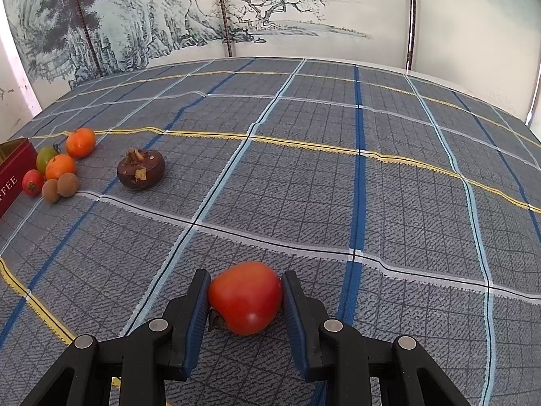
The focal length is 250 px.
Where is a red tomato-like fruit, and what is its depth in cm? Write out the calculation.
Location: (246, 293)
Opposite edges: (228, 268), (268, 324)
Size in pixels = √((268 - 228)² + (324 - 268)²) = 69 px
Real size ≈ 3.0 cm
Depth = focal length × real size / size in pixels = 250 × 3.0 / 69 = 10.9 cm
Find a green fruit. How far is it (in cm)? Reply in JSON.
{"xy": [47, 152], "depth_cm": 23.2}
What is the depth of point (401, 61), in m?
0.477
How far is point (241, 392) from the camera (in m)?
0.094
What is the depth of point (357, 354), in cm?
6.3
